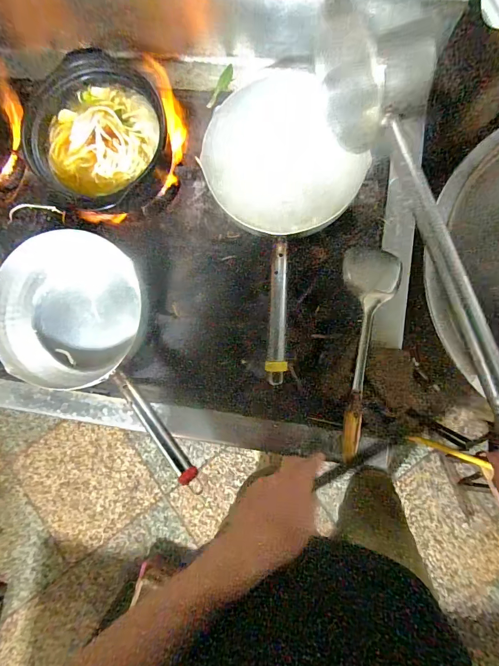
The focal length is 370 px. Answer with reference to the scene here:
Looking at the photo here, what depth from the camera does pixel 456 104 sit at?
0.59 metres

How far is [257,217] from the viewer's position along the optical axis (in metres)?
0.60

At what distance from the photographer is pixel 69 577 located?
1.41 metres

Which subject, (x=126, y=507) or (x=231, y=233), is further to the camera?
(x=126, y=507)

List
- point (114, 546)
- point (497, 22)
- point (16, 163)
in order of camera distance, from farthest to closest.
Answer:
1. point (114, 546)
2. point (16, 163)
3. point (497, 22)

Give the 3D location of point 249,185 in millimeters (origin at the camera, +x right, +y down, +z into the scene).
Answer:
(0, -234, 590)

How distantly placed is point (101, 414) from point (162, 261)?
11.22 inches

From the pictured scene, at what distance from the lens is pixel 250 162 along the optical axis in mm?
585

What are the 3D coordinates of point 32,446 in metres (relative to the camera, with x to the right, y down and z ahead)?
(-0.852, 0.445, 1.457)

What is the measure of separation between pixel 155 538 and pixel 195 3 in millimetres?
1583

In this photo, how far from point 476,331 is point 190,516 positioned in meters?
1.30

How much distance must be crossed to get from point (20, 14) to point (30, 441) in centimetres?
136.3

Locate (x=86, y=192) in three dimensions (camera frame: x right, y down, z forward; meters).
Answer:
(-0.269, -0.231, 0.610)

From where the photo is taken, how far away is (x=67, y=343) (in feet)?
2.10

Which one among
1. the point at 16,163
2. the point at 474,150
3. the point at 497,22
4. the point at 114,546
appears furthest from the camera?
the point at 114,546

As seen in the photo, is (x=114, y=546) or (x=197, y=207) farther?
(x=114, y=546)

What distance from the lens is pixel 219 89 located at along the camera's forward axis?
0.66 metres

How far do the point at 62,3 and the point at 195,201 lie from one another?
1.440ft

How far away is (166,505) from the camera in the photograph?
140.2 centimetres

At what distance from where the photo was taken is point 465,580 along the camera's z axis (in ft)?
4.21

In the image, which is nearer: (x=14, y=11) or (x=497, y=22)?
(x=497, y=22)

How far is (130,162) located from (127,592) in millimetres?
1526

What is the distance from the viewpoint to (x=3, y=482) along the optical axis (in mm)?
1459
